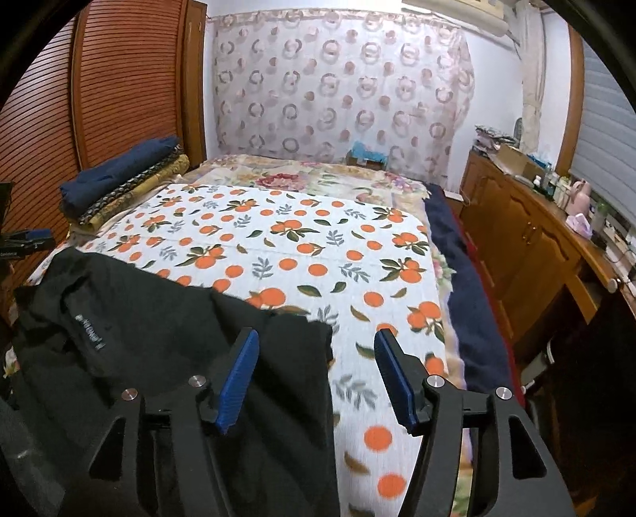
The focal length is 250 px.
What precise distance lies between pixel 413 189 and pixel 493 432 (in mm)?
1255

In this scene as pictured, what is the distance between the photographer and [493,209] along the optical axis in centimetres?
128.9

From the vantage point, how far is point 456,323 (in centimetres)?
47.3

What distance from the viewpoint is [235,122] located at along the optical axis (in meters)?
1.890

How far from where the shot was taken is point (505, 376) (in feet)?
1.189

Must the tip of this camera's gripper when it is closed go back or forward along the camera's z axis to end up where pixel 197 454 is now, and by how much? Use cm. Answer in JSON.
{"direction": "back", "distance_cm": 8.5}

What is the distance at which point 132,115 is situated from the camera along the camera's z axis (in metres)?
0.738

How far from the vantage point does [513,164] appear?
1078 mm

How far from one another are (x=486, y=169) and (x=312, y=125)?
1415mm

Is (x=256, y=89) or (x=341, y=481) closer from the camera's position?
(x=341, y=481)

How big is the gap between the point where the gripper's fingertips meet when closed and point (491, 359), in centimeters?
46.3

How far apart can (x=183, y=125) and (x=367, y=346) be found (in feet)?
5.087

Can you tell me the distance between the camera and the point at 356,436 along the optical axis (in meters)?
0.126

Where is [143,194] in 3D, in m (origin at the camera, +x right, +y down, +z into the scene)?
(-0.352, -0.156, 0.393)

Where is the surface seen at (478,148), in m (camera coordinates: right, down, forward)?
(1.270, -0.980, 1.502)

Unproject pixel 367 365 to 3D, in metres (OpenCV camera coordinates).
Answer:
(0.034, 0.065, 0.163)

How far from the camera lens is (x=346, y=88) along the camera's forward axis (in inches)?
61.79

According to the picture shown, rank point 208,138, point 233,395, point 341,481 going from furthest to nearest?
point 208,138
point 341,481
point 233,395

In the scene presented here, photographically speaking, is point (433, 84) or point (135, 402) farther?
point (433, 84)

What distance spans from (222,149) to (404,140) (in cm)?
167.2

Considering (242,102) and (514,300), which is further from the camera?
(242,102)

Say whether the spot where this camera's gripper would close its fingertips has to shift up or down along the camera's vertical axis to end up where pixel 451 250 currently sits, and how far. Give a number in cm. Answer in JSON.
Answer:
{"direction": "up", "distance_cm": 10.3}

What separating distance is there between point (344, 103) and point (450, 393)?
211.1 centimetres

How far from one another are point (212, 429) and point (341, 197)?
963 millimetres

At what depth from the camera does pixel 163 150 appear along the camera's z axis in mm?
410

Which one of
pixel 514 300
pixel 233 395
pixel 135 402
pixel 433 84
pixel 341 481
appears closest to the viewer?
pixel 135 402

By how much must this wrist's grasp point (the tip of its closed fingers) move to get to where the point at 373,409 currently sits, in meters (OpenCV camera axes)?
(0.034, 0.051, 0.010)
